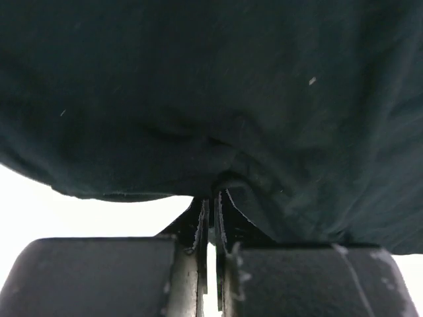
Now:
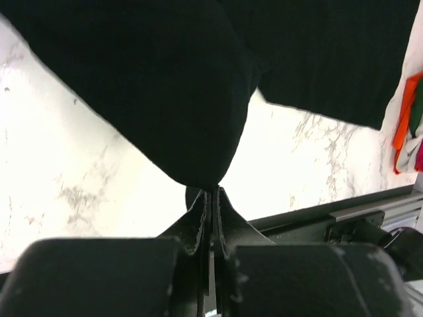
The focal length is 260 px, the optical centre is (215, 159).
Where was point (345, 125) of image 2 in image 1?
out of view
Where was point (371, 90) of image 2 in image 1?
out of view
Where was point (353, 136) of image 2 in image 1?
out of view
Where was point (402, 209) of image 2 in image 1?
out of view
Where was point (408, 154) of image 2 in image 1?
out of view
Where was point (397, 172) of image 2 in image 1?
out of view
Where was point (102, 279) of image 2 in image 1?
on the gripper
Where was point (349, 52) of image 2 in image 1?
out of view
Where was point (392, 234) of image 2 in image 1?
out of view
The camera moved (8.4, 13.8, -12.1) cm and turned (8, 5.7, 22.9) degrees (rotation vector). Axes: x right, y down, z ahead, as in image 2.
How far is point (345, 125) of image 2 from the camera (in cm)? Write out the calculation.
Match in image 1: out of view, so can't triangulate
Depth by eye ≈ 46.7 cm
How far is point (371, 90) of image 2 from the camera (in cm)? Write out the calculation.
Match in image 1: out of view, so can't triangulate
Depth by eye ≈ 47.0 cm
